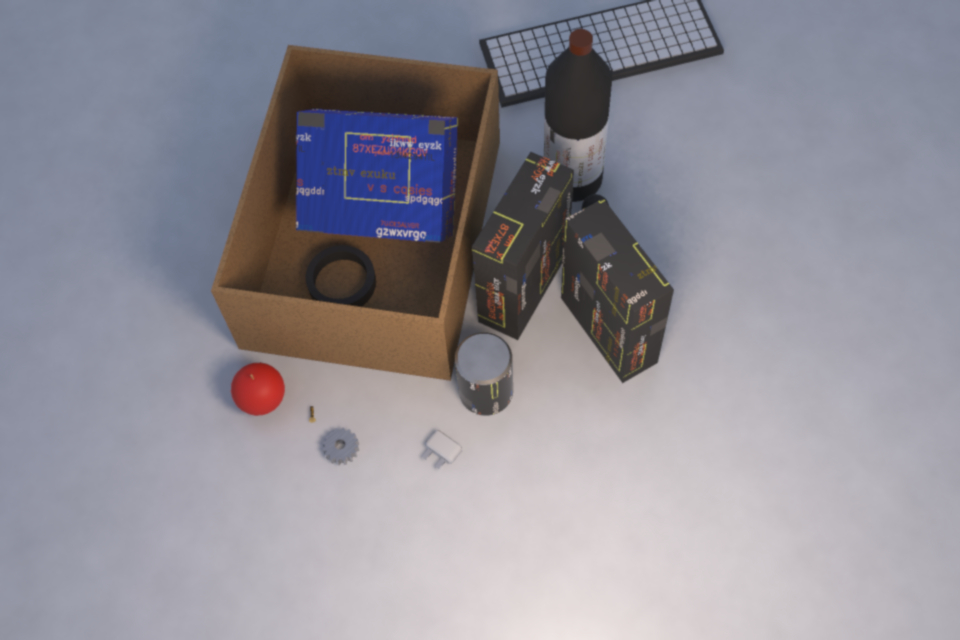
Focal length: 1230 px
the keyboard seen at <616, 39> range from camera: 192 centimetres.
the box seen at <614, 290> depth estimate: 151 centimetres.
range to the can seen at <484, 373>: 156 centimetres.
